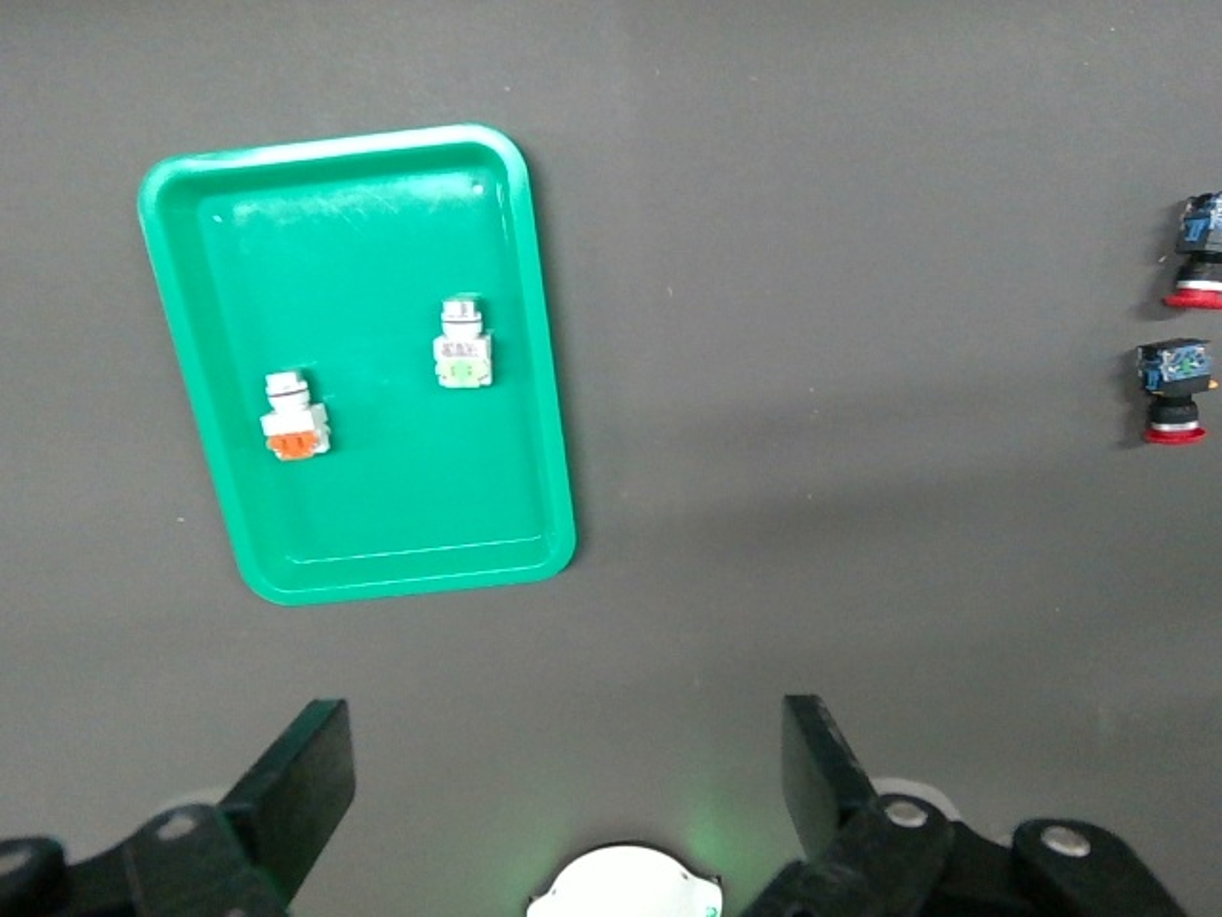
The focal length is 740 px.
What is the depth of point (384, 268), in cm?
53.1
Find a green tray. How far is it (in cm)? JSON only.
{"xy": [312, 258], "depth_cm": 52.8}
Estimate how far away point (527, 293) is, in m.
0.511
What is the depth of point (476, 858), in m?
0.697
